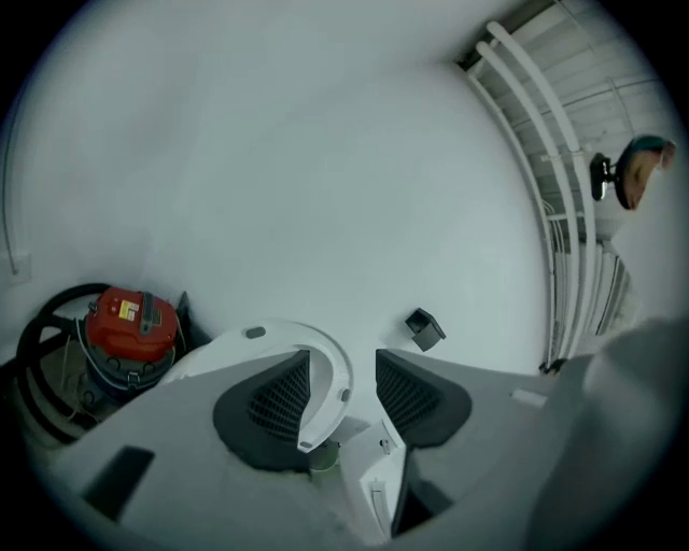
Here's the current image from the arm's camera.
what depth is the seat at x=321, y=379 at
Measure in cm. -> 35.0cm
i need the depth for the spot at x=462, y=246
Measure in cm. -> 74.9cm
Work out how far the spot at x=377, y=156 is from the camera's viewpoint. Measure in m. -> 0.608m
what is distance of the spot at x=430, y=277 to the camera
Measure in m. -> 0.738m
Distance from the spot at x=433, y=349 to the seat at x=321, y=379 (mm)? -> 762mm
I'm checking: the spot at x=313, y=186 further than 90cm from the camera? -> no
